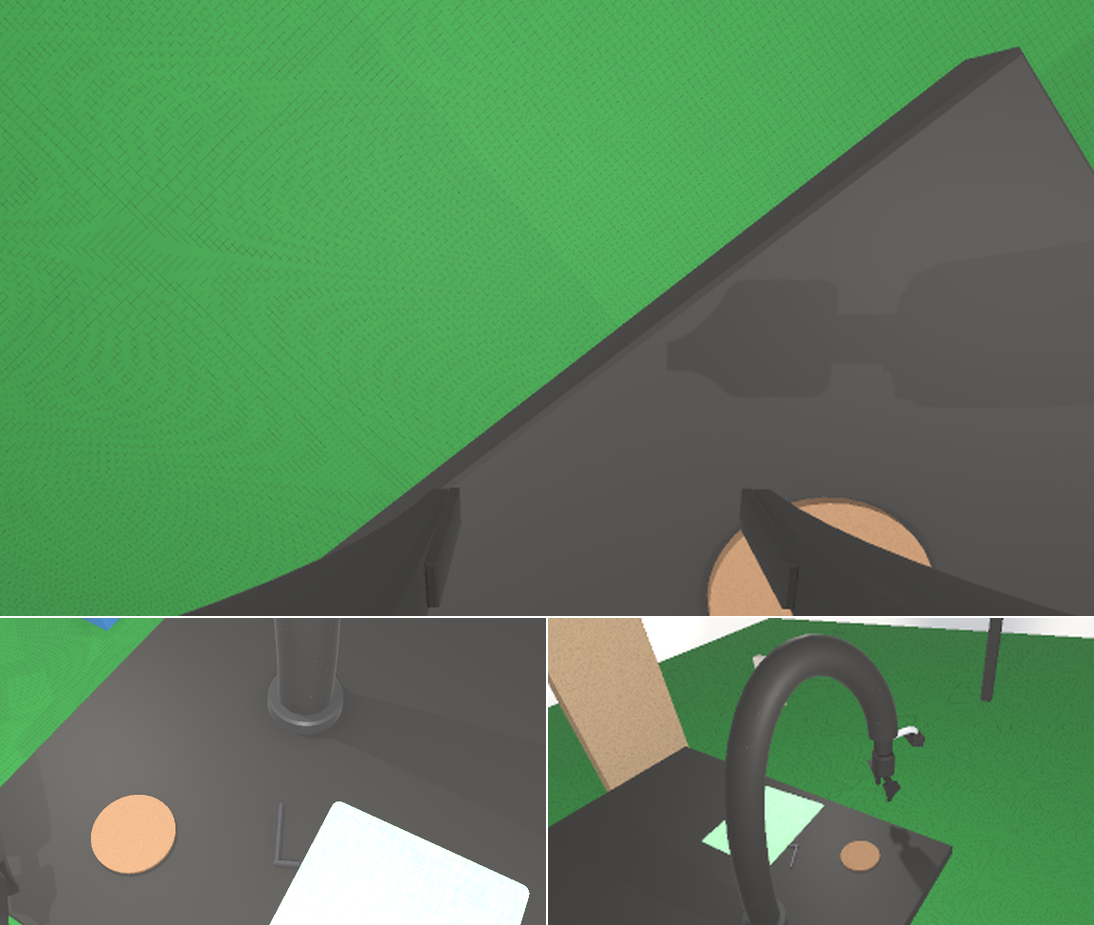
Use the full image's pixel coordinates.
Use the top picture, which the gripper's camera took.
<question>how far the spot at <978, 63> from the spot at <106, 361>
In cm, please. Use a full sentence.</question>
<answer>The spot at <978, 63> and the spot at <106, 361> sit about 138.9 centimeters from each other.</answer>
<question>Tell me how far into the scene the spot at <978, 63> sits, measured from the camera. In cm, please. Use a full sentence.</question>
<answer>The estimated depth of the spot at <978, 63> from the camera is 19.5 centimeters.</answer>
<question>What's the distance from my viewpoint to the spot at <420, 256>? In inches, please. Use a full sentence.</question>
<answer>The depth of the spot at <420, 256> is 41.5 inches.</answer>
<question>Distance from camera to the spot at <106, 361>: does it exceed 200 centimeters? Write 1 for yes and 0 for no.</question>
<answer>0</answer>
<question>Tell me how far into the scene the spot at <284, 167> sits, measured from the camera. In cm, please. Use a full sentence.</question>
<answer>The distance between the lens and the spot at <284, 167> is 102.0 centimeters.</answer>
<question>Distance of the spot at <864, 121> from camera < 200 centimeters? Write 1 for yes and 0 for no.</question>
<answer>1</answer>
